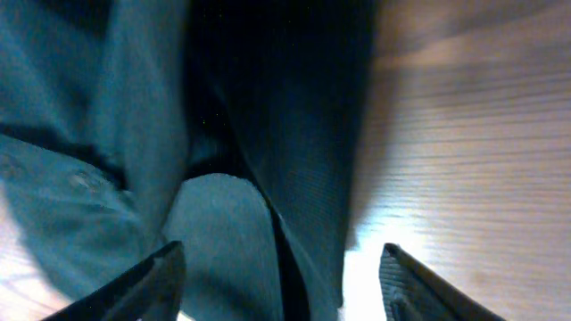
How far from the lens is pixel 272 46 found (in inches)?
5.43

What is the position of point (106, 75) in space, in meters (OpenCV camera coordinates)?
(-0.108, -0.051, 0.175)

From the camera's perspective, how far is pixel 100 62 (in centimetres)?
17.3

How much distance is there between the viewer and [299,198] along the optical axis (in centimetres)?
16.6

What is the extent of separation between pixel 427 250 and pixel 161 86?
177 millimetres

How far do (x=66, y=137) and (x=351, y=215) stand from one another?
0.206 meters

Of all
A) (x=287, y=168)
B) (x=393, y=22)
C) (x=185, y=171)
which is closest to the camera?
(x=393, y=22)

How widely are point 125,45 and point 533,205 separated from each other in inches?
8.86

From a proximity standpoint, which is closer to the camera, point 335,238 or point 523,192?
point 523,192

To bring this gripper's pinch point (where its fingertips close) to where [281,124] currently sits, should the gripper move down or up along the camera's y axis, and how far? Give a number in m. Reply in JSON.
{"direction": "up", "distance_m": 0.053}

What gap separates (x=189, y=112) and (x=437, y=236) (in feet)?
0.516

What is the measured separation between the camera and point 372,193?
0.528 ft

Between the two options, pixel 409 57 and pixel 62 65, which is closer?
pixel 409 57

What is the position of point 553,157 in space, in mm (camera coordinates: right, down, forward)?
(121, -1, 128)

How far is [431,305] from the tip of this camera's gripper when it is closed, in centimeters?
4.5

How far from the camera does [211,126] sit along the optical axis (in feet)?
0.557

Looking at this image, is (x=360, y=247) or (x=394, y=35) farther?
(x=360, y=247)

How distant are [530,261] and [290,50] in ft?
0.548

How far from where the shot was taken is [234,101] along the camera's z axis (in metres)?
0.158

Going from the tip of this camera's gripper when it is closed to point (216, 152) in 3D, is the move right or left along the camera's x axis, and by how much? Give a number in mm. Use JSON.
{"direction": "left", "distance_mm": 40}

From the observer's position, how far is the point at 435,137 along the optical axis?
13.8cm

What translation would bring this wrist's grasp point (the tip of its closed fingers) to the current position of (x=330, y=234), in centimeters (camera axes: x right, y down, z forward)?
(2.9, 1.0, 7.8)

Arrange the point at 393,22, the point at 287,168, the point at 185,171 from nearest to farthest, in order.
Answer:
the point at 393,22 → the point at 287,168 → the point at 185,171

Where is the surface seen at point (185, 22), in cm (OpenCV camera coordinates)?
(-4.9, -6.8, 14.3)

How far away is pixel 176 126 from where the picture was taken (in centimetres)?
17.0

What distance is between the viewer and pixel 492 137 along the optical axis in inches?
5.18

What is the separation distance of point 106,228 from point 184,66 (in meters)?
0.169
